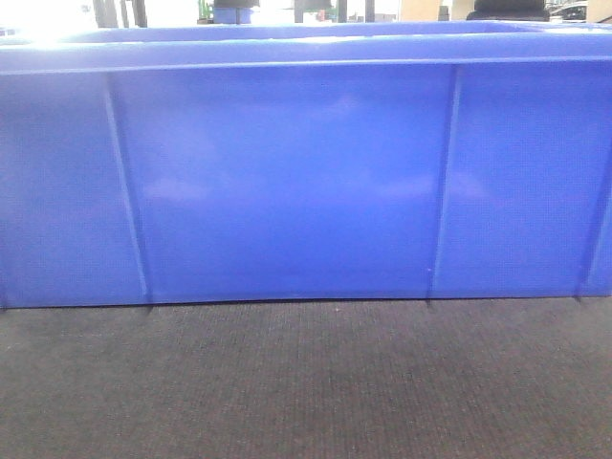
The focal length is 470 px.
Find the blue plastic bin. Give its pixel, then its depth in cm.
(198, 163), 28.3 cm
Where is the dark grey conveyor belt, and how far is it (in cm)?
(471, 378), 25.8 cm
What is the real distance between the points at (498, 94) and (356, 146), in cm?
8.7
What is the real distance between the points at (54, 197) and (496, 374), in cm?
28.6
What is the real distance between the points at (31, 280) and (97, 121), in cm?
12.5
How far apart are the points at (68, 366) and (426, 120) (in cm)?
25.6
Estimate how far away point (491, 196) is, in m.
0.297
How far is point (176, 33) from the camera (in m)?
0.564
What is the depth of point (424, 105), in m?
0.272
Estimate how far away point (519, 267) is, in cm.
31.7
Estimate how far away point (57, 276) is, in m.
0.319
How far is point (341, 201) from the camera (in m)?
0.293
